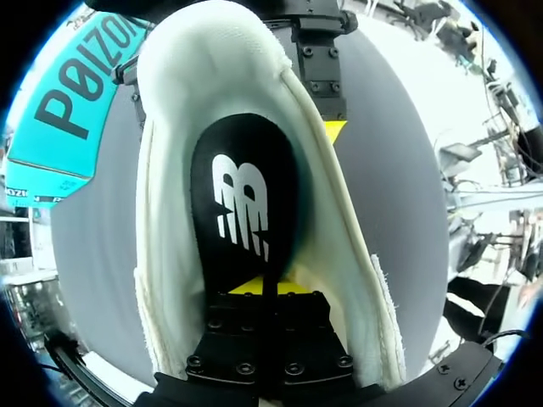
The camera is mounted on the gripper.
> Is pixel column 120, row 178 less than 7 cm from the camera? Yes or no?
no
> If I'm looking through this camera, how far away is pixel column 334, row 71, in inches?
3 in
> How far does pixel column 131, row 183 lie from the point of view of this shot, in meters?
0.14 m
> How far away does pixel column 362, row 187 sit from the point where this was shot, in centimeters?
13 cm
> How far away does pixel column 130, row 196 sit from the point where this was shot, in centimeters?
14 cm
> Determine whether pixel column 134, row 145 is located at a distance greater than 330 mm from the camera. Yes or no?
no
